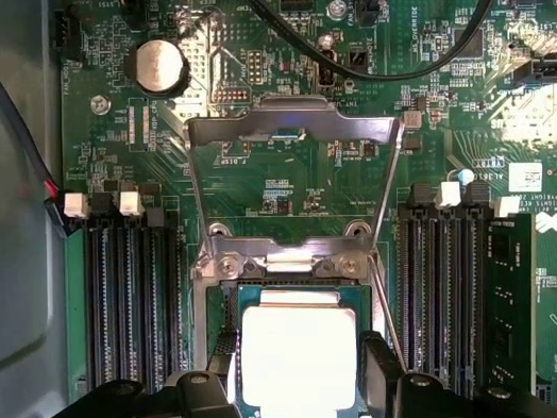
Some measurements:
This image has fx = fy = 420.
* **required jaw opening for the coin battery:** 2.3 cm
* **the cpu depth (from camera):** 13.7 cm
